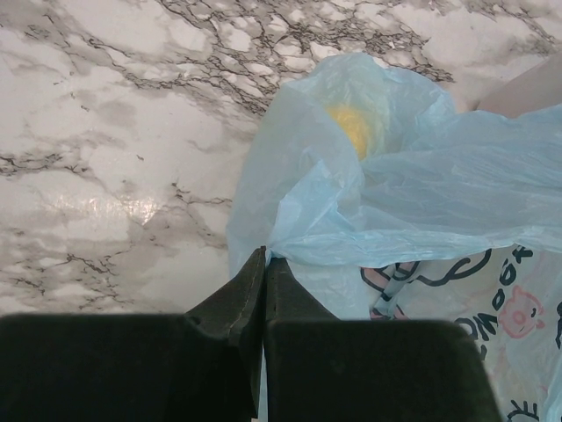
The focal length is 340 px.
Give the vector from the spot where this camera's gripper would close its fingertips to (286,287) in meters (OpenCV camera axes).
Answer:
(0.007, 0.002, -0.049)

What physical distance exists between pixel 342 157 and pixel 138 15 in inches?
9.02

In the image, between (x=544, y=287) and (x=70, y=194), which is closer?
(x=544, y=287)

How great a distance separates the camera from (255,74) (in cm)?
31.3

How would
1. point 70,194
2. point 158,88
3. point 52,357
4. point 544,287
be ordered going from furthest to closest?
point 158,88
point 70,194
point 544,287
point 52,357

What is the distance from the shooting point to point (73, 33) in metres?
0.263

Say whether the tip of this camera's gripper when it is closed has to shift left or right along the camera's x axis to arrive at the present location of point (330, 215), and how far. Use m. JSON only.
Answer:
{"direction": "right", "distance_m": 0.029}

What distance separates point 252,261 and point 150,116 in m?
0.204

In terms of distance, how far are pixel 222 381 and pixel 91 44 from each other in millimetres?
302

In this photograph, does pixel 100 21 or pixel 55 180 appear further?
pixel 100 21

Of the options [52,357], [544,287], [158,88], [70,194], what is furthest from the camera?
[158,88]

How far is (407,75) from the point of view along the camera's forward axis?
28.3cm

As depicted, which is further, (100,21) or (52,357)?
(100,21)

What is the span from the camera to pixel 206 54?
0.299m

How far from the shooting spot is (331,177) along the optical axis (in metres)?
0.165

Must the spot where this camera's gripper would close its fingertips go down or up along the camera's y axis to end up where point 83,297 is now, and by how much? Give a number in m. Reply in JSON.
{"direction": "down", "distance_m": 0.042}

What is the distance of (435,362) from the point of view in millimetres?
30

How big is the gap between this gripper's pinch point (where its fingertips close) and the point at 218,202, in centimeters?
15.2

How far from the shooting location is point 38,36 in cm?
25.5

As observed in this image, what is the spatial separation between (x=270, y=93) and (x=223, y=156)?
7.6 cm

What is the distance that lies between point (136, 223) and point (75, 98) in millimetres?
106

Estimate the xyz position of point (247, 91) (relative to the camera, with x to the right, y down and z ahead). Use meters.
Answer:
(-0.032, -0.111, 0.308)

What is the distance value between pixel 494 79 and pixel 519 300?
308 mm

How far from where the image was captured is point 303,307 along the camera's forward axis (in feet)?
0.279

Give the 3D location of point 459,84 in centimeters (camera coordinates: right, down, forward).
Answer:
(20.8, -15.4, 40.2)

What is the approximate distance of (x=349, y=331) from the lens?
3.2cm

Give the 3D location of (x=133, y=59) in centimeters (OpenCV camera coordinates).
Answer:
(-12.2, -12.7, 27.7)
